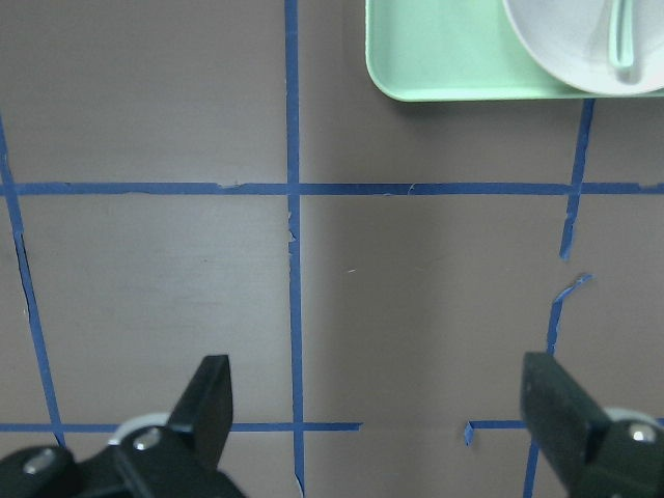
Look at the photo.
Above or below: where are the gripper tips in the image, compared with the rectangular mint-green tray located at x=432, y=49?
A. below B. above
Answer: A
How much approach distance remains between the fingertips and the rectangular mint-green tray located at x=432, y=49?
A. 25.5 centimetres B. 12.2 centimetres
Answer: A
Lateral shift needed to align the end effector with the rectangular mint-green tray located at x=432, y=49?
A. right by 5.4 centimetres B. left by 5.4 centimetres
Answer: A
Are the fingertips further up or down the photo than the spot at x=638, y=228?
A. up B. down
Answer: B
